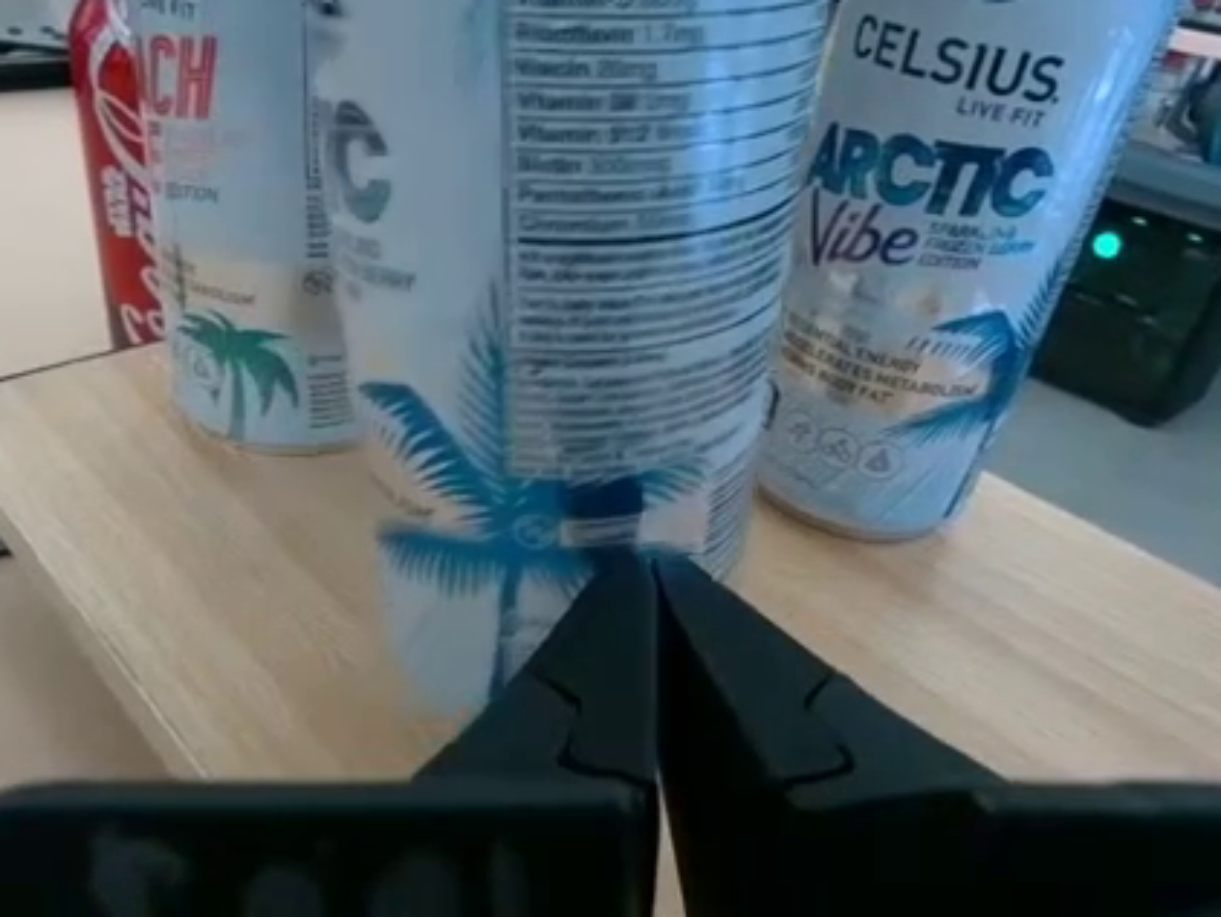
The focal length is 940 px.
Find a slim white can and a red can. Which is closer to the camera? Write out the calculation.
Slim white can: pixel (565, 56), depth ≈ 9.4 cm
Red can: pixel (102, 59), depth ≈ 25.4 cm
Compare the depths: 9.4 < 25.4
Answer: slim white can
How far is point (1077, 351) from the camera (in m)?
2.16
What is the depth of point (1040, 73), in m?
0.15
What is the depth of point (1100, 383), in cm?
214.7
